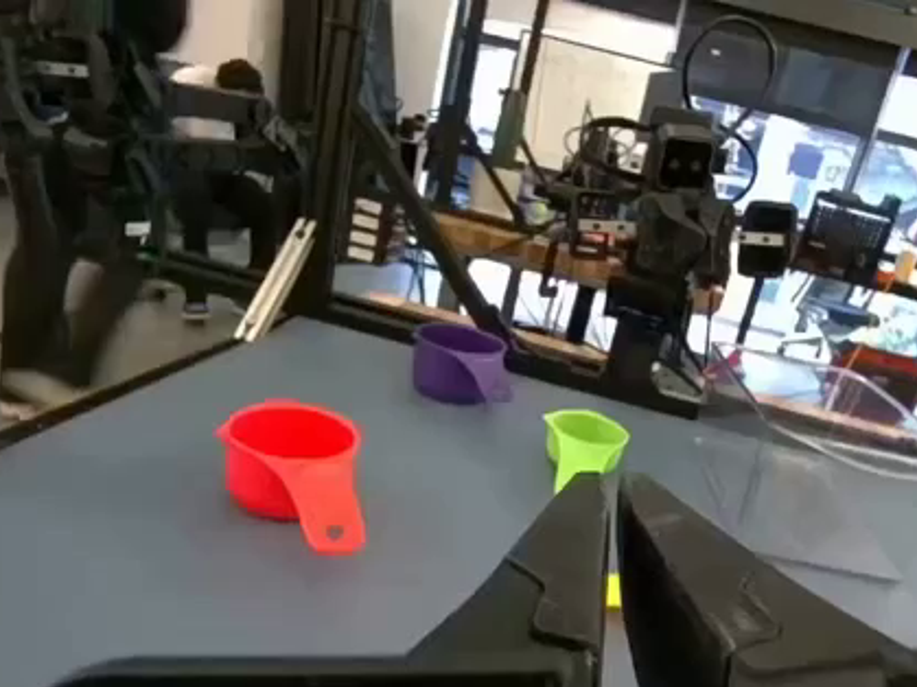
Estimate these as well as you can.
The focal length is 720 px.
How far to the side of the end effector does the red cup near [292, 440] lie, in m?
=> 0.184 to the left
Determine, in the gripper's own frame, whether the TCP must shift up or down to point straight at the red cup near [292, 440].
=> down
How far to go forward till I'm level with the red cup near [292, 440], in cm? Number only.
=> 32.6
